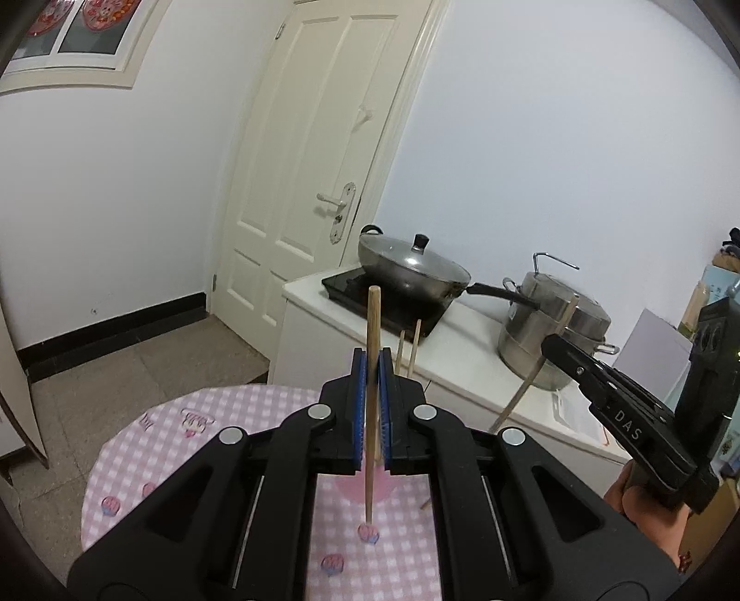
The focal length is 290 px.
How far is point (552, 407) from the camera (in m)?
0.513
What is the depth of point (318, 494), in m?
0.294
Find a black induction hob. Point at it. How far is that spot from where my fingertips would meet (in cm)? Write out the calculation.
Where the fingertips would meet: at (372, 359), depth ≈ 13.1 cm
Black induction hob: at (348, 289), depth ≈ 66.9 cm
Forward = object depth - fingertip depth = 66.9 - 13.1 = 53.8 cm
Right of the fingertips ≈ -5.8 cm
Down from the fingertips ≈ -2.5 cm
Straight-line distance = sqrt(forward^2 + right^2 + down^2) = sqrt(53.8^2 + (-5.8)^2 + (-2.5)^2) = 54.2 cm
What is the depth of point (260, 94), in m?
1.163
